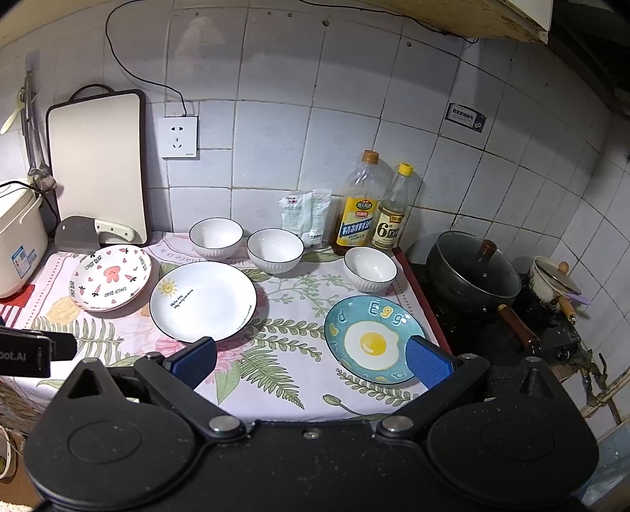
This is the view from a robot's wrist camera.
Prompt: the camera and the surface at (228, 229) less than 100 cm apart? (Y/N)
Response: Y

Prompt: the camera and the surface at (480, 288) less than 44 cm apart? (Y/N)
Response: N

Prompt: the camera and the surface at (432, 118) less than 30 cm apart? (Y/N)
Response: N

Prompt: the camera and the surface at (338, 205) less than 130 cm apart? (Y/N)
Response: Y

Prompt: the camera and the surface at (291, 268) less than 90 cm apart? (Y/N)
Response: Y

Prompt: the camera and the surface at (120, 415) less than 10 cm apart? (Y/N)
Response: Y

